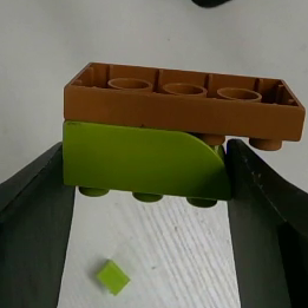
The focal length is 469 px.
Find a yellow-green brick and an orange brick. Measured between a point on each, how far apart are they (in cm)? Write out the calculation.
Yellow-green brick: at (143, 156), depth ≈ 12.7 cm
Orange brick: at (183, 97), depth ≈ 12.2 cm
Gap across the image ≈ 1.9 cm
Depth gap = 12.7 − 12.2 = 0.5 cm
Total distance = √(gap across the image² + depth gap²) = √(1.9² + 0.5²) = 2.0 cm
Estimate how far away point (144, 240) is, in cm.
29.7
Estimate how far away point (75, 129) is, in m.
0.126
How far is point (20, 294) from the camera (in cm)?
9.4
